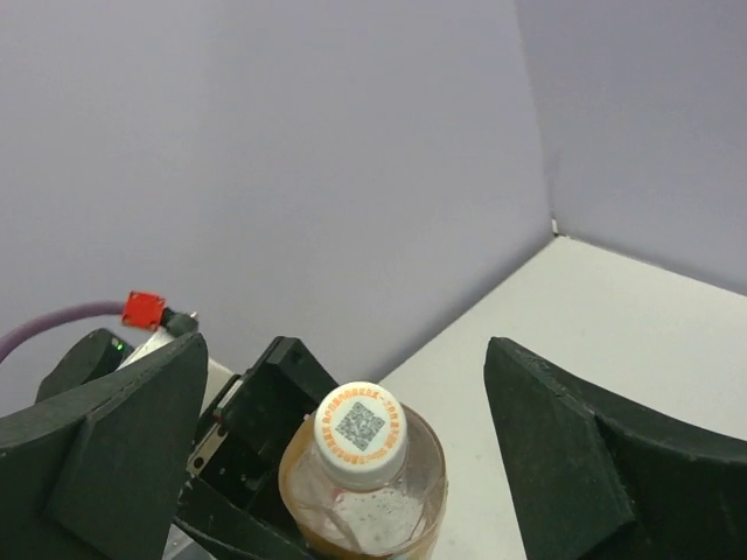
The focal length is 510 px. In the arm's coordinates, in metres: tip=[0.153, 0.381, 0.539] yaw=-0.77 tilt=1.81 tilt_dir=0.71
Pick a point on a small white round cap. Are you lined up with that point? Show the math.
Small white round cap: at (360, 419)
Spot straight below the gripper: (377, 405)
Offset right in the image ≈ -0.006 m
Offset up in the image ≈ -0.004 m
Image right, in the arm's axes = (cos(yaw), sin(yaw)) = (cos(-0.77), sin(-0.77)) = (0.718, -0.696)
Image up, in the arm's axes = (-sin(yaw), cos(yaw)) = (0.696, 0.718)
Move = offset right × image right + offset up × image up = -0.006 × (0.718, -0.696) + (-0.004) × (0.696, 0.718) = (-0.007, 0.001) m
Goal = tip + move = (0.153, 0.381) + (-0.007, 0.001) = (0.146, 0.382) m
Length of the move = √((-0.007)² + 0.001²) = 0.007 m
Lined up (within 0.02 m)? 0.007 < 0.02, so yes
